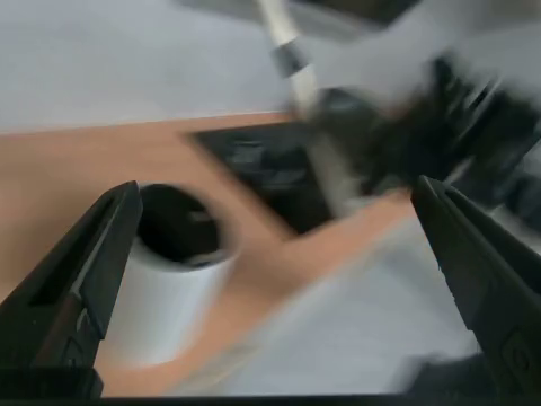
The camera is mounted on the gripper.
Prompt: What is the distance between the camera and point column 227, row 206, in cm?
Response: approximately 80.7 cm

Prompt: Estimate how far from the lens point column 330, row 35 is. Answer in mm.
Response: approximately 1107 mm

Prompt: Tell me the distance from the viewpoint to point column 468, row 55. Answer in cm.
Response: approximately 170.5 cm

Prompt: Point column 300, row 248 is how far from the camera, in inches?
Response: approximately 32.6 in

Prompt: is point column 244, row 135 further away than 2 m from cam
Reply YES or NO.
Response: NO

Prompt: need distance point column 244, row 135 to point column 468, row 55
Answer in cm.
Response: approximately 125.1 cm

